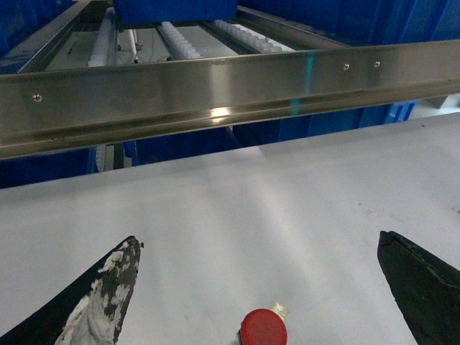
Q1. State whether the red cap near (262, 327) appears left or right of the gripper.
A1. right

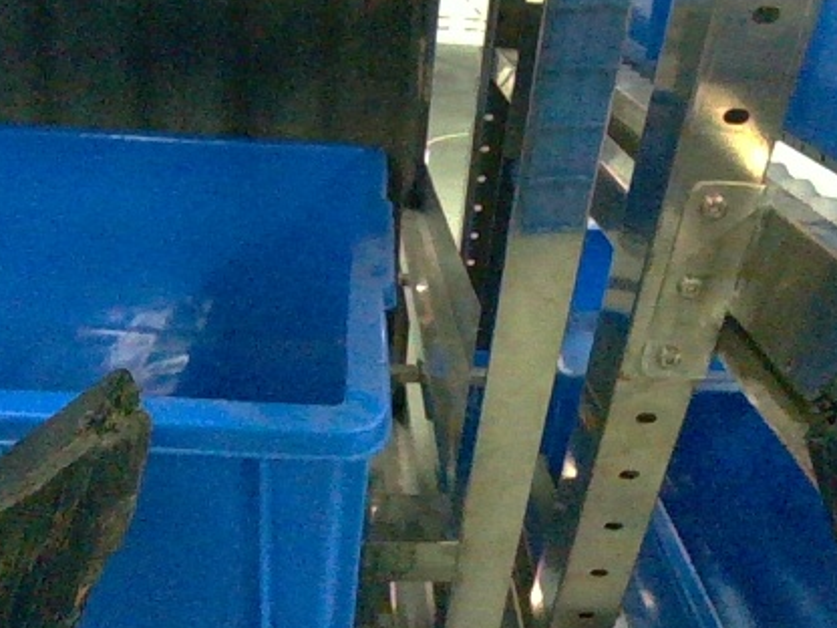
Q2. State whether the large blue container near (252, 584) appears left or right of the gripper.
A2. left

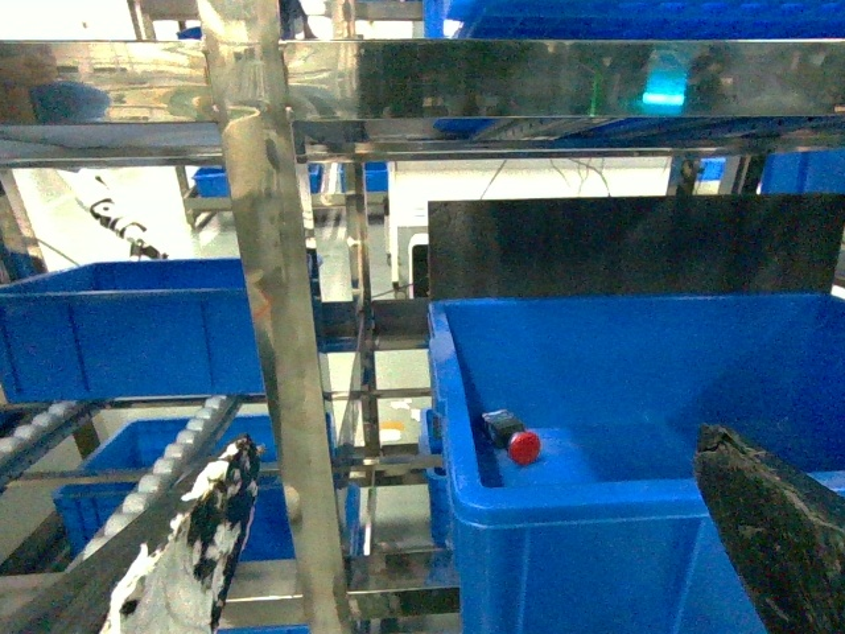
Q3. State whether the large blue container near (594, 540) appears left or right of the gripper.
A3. right

